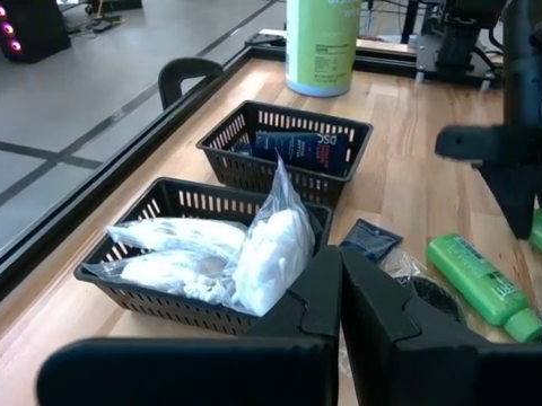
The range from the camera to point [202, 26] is 386 cm.
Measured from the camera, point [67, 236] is 35 cm away.
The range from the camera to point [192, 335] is 27 cm.
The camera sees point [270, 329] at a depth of 6 cm.
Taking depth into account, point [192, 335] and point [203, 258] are 7 cm apart.
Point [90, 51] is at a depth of 335 cm.
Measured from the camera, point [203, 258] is 23 cm away.
